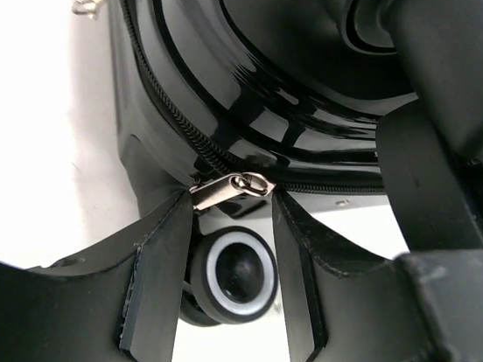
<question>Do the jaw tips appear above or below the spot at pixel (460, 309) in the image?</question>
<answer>Above</answer>
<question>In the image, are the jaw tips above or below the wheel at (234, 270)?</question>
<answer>Above</answer>
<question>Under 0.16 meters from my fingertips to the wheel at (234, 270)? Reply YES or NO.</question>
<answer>YES</answer>
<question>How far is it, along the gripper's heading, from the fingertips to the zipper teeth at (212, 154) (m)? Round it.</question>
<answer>About 0.02 meters</answer>
